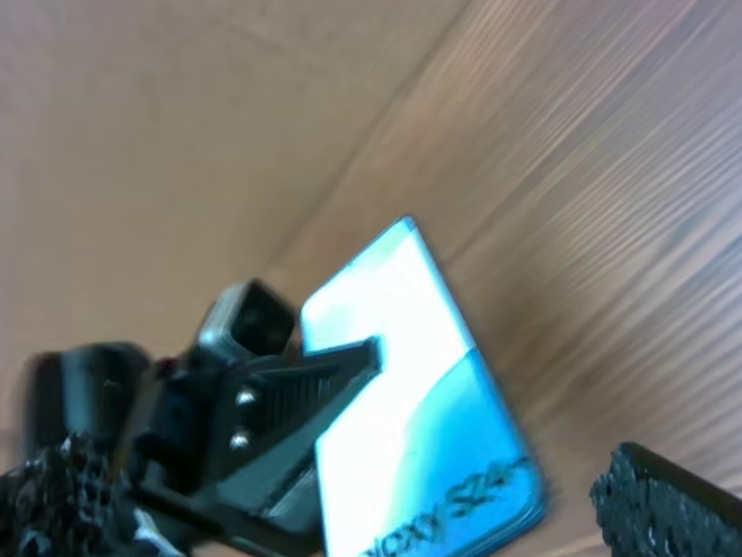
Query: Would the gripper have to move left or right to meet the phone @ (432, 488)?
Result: right
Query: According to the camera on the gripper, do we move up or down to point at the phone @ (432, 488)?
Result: down
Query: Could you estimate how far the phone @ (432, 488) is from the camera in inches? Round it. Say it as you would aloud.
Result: six inches
